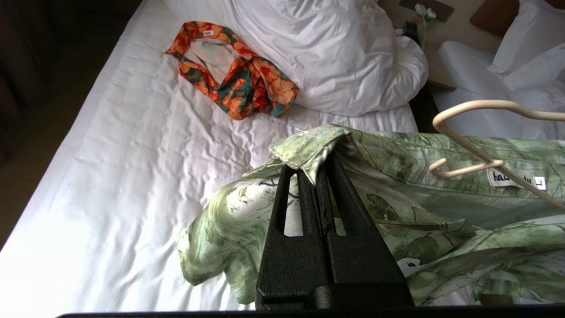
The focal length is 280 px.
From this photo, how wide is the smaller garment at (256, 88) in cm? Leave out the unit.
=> 21.0
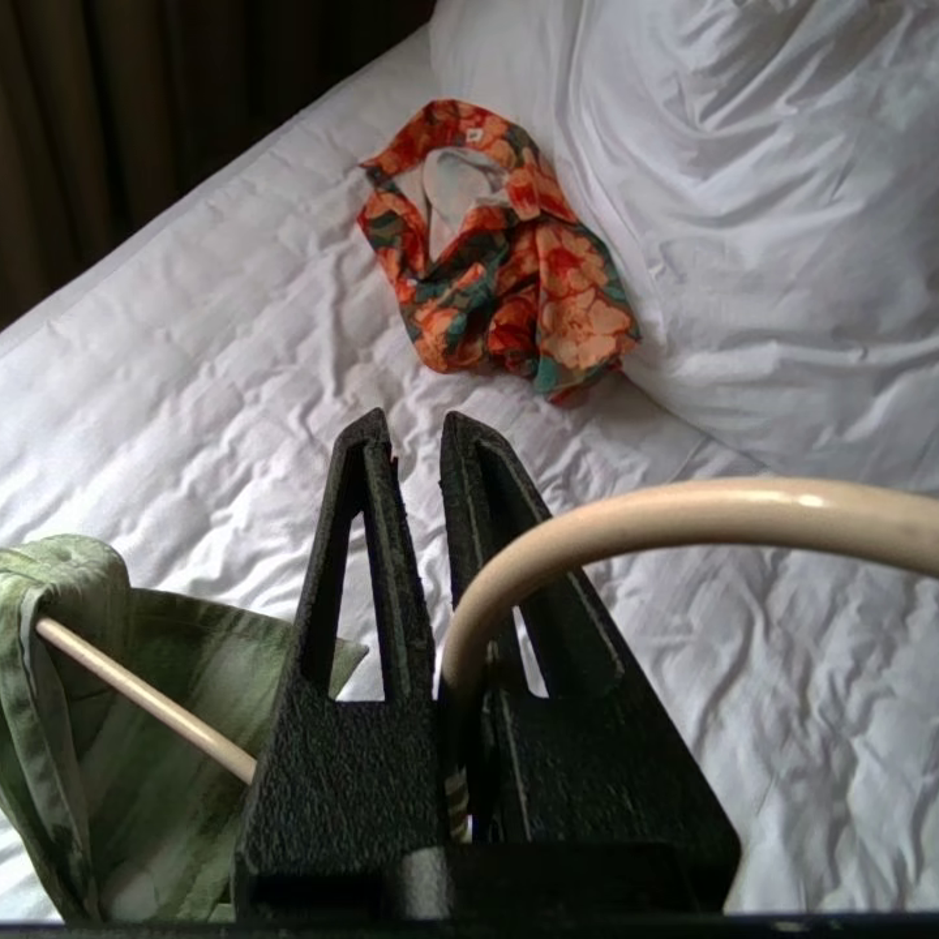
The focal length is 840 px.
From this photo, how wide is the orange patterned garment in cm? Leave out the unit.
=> 22.3
